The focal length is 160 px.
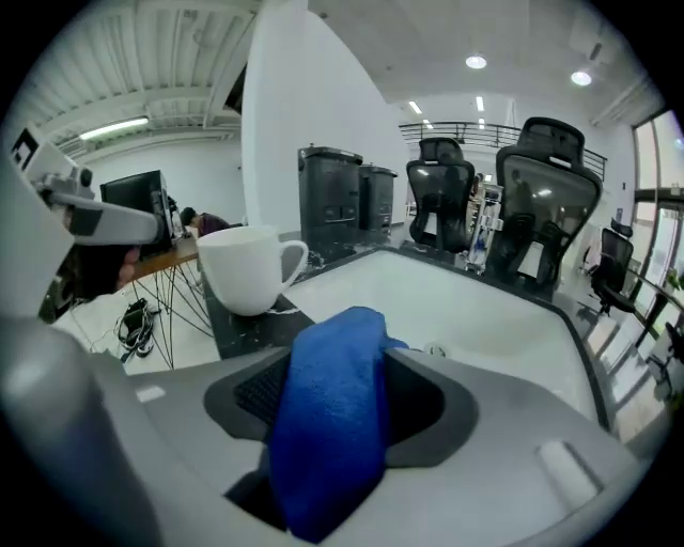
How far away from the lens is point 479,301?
218 millimetres

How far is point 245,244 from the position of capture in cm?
11.2

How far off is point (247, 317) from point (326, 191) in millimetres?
1144

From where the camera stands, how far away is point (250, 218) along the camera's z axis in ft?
2.644

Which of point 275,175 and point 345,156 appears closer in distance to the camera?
point 275,175

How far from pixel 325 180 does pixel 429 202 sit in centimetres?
77.5

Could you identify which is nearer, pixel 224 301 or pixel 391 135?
pixel 224 301

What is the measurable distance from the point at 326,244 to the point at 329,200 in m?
0.886

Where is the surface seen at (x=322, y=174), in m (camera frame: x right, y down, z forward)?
(-0.139, -0.689, 1.048)

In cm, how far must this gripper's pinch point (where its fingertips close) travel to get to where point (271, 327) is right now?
7.2

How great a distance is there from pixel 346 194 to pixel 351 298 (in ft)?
3.943

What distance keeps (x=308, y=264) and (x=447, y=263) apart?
11.49 inches

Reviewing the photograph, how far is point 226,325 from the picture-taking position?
138 mm

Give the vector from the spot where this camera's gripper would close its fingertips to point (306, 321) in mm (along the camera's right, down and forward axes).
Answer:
(-29, -2, 51)

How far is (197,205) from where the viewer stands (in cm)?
271.7

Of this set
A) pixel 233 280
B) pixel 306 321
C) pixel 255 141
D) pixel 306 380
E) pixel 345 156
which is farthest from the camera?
pixel 345 156

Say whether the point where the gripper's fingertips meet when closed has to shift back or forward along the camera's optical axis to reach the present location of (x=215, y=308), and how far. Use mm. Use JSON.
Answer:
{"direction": "forward", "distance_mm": 51}

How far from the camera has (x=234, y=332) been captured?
13.2cm

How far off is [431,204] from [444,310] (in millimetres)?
1119

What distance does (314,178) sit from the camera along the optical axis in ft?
3.453

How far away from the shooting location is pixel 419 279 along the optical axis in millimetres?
280

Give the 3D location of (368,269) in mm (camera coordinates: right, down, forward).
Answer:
(50, -3, 304)

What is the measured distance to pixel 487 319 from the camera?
0.182 m

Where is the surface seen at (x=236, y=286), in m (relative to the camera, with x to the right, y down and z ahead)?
(-0.090, 0.014, 0.124)

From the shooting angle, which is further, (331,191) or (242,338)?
(331,191)

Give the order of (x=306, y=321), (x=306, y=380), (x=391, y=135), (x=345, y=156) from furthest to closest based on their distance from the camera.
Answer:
1. (x=391, y=135)
2. (x=345, y=156)
3. (x=306, y=321)
4. (x=306, y=380)

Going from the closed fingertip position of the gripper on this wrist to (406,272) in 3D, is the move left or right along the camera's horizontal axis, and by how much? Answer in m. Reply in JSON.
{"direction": "right", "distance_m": 0.133}
